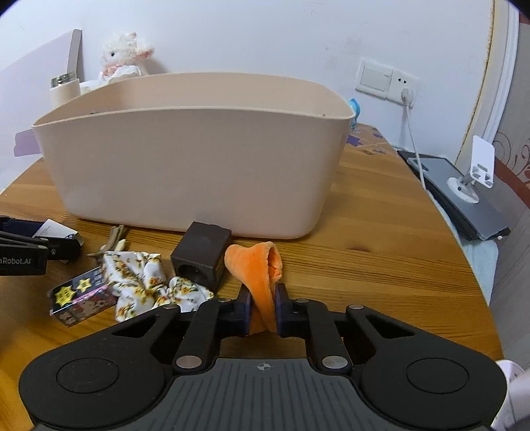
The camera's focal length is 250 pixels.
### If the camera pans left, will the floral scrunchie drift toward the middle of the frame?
Yes

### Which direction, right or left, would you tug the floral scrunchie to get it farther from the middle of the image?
Left

